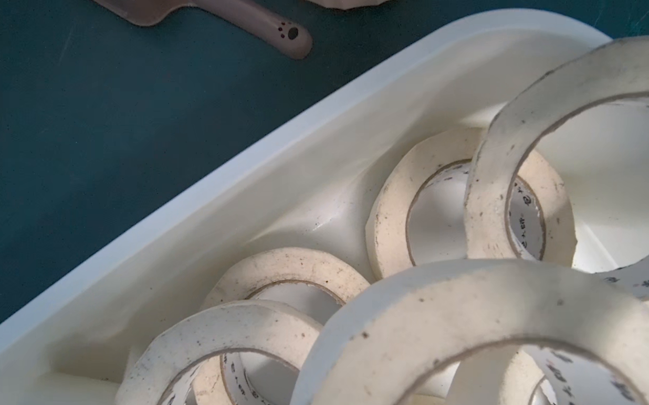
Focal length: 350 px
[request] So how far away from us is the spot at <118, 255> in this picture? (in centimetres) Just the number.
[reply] 15.3
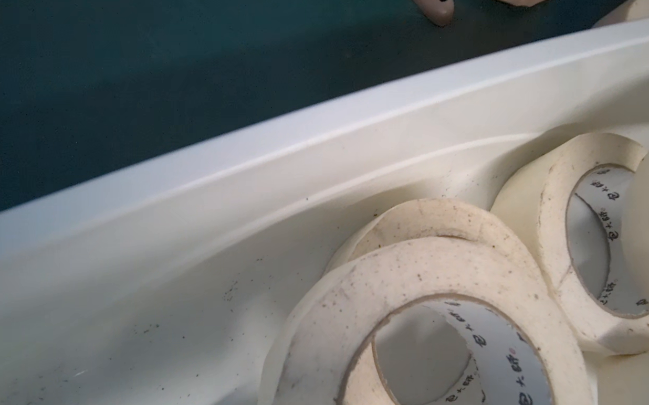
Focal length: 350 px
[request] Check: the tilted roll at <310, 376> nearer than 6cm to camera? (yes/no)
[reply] no
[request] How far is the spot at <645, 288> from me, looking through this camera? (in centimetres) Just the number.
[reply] 16.6
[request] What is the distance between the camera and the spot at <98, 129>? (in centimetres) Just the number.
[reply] 16.9
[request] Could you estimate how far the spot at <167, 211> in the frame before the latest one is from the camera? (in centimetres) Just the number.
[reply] 15.5
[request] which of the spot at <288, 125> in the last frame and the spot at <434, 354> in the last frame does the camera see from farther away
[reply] spot at <434, 354> in the last frame
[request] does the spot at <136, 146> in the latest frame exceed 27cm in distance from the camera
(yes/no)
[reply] no
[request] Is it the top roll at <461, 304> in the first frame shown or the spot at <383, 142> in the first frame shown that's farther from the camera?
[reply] spot at <383, 142> in the first frame shown
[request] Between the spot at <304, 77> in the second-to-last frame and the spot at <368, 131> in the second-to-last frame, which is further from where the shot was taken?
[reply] spot at <304, 77> in the second-to-last frame
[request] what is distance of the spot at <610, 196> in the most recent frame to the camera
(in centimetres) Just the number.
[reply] 20.9
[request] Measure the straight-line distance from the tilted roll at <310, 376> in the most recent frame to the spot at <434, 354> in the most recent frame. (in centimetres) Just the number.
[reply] 11.4
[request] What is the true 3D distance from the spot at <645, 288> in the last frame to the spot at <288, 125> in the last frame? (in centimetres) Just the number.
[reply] 19.0
